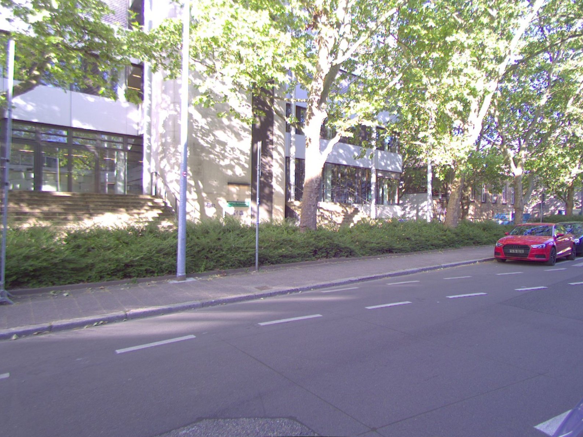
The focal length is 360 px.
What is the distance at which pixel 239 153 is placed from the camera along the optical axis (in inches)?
717

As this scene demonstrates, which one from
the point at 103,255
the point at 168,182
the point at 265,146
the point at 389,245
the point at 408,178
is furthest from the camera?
the point at 408,178

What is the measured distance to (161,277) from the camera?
316 inches

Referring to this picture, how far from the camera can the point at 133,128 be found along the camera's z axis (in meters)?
19.8

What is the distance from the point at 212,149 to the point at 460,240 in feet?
39.9

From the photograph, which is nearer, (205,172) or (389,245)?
(389,245)

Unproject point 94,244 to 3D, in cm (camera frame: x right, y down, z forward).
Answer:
(-421, 55, 796)

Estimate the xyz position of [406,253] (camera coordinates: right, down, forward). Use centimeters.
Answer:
(433, 128, 1347)

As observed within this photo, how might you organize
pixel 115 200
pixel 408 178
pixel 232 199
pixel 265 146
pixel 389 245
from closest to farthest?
1. pixel 389 245
2. pixel 115 200
3. pixel 232 199
4. pixel 265 146
5. pixel 408 178

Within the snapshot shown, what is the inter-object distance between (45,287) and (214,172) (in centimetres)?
1117

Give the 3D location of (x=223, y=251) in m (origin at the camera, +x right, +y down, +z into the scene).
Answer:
(-1.69, 0.78, 9.10)

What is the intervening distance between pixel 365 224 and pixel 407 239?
1.72 m

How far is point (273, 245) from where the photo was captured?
1029 centimetres

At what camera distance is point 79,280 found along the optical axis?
7291 millimetres

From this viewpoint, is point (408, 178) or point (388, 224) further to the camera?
point (408, 178)

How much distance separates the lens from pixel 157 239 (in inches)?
349

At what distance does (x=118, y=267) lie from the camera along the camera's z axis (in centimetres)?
762

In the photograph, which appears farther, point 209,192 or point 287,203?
point 287,203

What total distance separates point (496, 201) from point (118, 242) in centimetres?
5622

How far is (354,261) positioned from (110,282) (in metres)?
6.78

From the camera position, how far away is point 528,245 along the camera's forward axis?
1177cm

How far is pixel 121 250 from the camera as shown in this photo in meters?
8.09

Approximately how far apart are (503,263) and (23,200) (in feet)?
55.3
